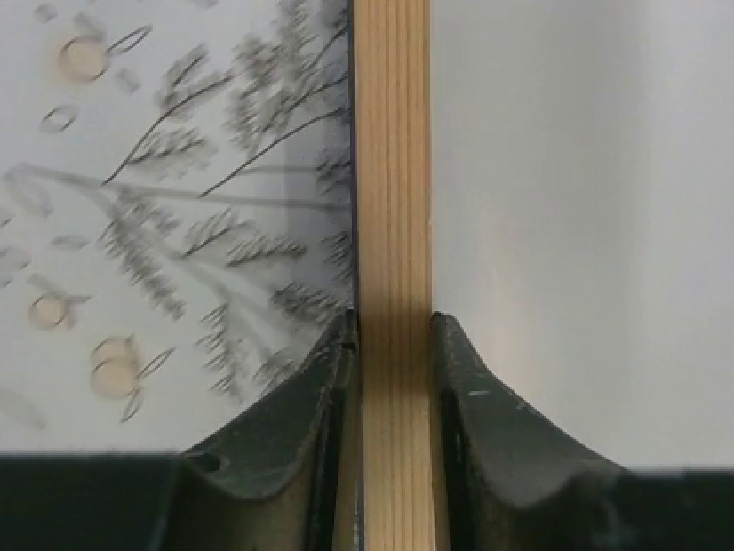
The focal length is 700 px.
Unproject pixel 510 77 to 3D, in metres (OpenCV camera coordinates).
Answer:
(0.033, -0.046, 0.157)

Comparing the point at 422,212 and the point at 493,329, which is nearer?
the point at 422,212

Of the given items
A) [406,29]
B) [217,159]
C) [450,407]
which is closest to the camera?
[450,407]

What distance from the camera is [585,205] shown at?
0.164 meters

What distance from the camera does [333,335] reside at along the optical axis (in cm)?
13.7

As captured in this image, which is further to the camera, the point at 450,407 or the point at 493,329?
the point at 493,329

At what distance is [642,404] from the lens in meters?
0.174

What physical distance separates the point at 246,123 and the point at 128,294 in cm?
4.6

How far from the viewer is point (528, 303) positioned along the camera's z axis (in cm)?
16.6

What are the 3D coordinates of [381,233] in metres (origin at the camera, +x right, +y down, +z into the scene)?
(0.003, -0.008, 0.139)

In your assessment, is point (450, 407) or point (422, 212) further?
point (422, 212)

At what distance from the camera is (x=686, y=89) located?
0.162m

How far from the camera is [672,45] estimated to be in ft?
0.524

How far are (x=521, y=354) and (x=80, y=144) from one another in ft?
0.363

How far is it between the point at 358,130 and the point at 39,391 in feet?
0.299

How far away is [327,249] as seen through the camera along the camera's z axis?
0.523 feet

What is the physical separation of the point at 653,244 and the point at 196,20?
0.118 m

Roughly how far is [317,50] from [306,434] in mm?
94

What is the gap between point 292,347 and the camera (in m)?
0.162

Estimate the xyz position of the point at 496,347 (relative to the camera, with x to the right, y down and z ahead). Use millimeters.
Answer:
(31, 17, 167)

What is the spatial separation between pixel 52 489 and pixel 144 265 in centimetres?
12.7

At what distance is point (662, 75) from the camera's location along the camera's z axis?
161 mm

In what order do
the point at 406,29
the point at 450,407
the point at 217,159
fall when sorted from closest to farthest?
the point at 450,407, the point at 406,29, the point at 217,159
